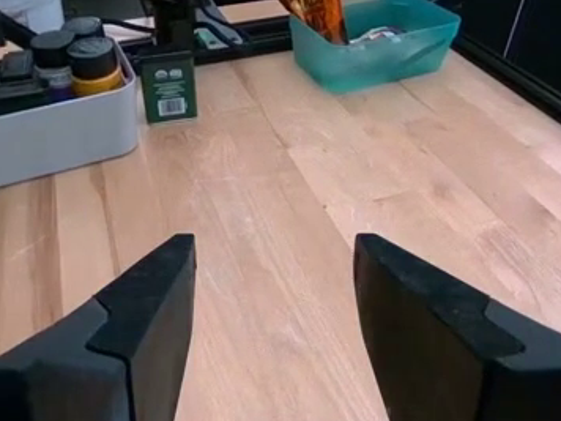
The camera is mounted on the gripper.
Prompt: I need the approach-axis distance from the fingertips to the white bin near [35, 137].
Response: roughly 14.4 inches

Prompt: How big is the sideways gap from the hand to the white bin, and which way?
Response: 7.6 inches left

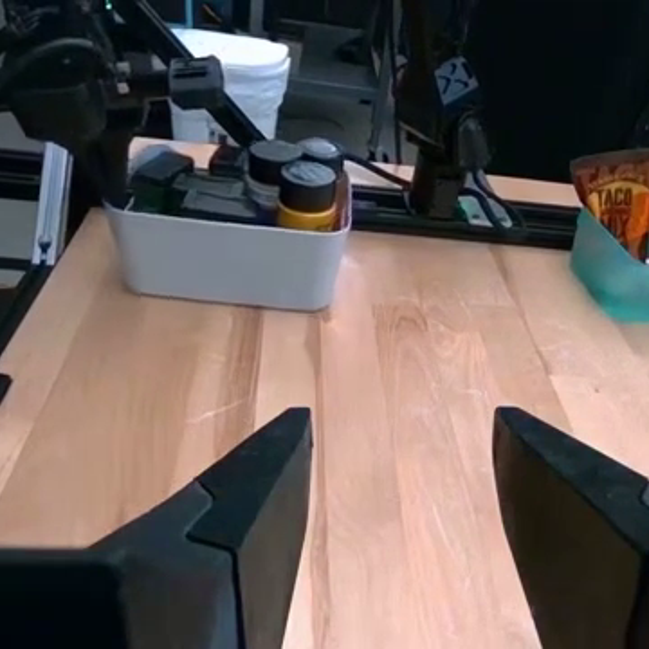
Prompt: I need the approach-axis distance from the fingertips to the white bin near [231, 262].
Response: roughly 13.5 inches

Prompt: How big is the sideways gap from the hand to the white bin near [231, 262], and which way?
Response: 4.0 inches left

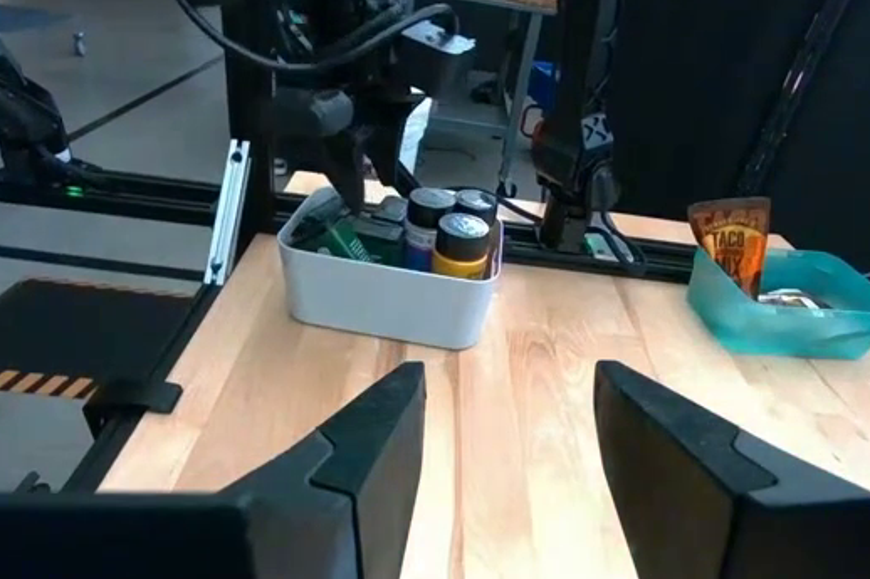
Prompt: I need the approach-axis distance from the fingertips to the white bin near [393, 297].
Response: roughly 13.3 inches

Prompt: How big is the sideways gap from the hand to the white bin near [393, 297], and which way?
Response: 2.6 inches left

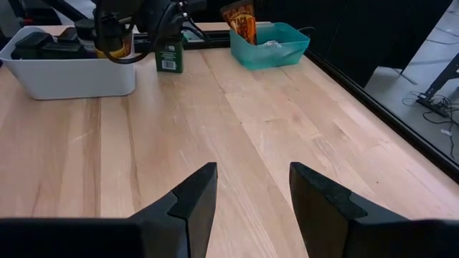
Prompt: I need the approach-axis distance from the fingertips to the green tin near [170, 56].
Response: roughly 16.3 inches

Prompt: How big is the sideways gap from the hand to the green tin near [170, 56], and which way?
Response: 5.5 inches left

